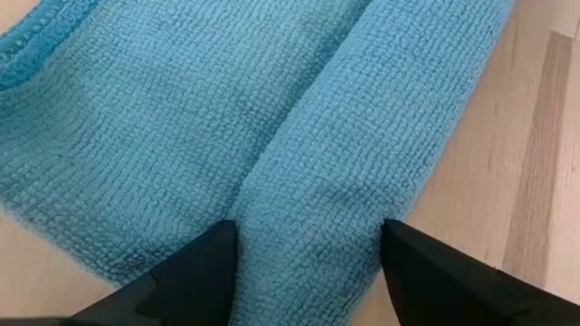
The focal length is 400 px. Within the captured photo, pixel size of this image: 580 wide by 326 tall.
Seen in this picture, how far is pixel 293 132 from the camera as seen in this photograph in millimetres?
109

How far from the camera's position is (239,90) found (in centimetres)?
11.6

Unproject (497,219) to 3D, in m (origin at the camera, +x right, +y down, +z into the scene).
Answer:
(0.061, 0.017, 0.120)

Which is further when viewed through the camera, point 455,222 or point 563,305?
point 455,222

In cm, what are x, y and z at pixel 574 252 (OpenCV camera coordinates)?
(8.4, 2.7, 12.2)

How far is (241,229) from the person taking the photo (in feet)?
0.347

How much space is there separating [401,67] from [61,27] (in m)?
0.097

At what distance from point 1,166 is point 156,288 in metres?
0.065

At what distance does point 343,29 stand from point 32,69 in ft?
0.298

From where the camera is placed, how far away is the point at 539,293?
67mm

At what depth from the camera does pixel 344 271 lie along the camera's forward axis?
0.104 metres

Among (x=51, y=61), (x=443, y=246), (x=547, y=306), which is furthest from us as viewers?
(x=51, y=61)

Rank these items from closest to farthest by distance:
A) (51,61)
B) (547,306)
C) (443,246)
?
(547,306) → (443,246) → (51,61)

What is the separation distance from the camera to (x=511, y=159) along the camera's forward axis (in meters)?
0.125

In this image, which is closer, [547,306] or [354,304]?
[547,306]

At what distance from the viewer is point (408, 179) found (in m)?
0.110

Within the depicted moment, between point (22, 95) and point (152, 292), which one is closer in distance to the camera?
point (152, 292)

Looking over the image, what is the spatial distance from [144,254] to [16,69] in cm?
6.2

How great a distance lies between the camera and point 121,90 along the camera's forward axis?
113 millimetres

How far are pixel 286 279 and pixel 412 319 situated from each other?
3.0 centimetres

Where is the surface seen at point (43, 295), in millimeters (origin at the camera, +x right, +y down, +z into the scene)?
(-63, 34, 98)

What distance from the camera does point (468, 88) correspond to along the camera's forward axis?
0.116 m

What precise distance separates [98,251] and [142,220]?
0.013 metres
